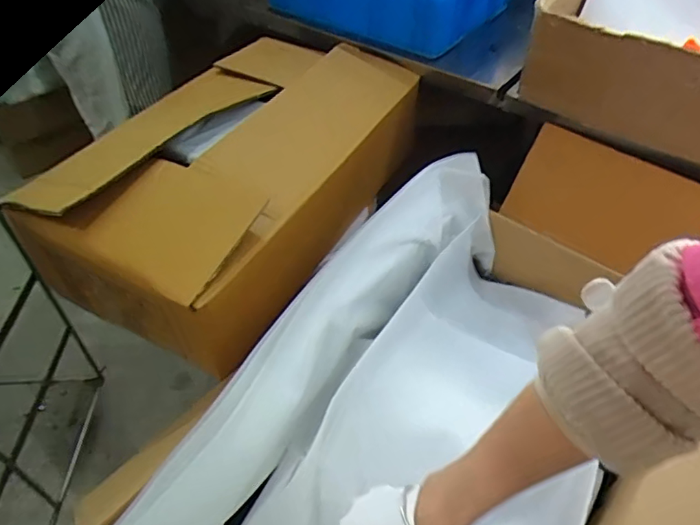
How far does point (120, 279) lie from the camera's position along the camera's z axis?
1.860ft

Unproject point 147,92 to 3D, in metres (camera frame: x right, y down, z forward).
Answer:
(-0.454, -0.381, 1.138)

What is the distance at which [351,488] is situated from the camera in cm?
51.5

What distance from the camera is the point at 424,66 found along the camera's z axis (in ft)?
2.76

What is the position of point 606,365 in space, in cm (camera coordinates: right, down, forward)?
(16.2, 6.5, 31.9)

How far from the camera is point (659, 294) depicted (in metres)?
0.29

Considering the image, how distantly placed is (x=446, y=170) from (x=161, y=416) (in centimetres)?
92.2

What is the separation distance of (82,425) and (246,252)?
0.80m

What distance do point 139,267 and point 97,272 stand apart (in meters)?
0.06

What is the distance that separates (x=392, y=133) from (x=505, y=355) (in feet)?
1.35

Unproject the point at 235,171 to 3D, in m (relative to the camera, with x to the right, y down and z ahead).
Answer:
(-0.193, -0.153, 0.856)

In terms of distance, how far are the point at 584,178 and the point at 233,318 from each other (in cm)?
53.1

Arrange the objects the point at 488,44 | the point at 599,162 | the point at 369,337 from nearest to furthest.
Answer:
1. the point at 369,337
2. the point at 599,162
3. the point at 488,44

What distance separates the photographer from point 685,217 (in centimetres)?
70.7

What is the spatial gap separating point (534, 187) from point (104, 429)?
1.03 metres

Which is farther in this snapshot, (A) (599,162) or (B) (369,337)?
(A) (599,162)

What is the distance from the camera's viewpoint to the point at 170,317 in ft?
1.81

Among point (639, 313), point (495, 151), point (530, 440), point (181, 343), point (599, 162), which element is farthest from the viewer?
point (495, 151)

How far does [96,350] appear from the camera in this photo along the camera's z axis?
1.19 meters

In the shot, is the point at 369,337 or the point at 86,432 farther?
the point at 86,432

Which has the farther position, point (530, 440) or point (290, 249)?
point (290, 249)

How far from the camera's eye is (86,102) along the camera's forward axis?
3.562 ft

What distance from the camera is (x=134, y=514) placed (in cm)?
39.3
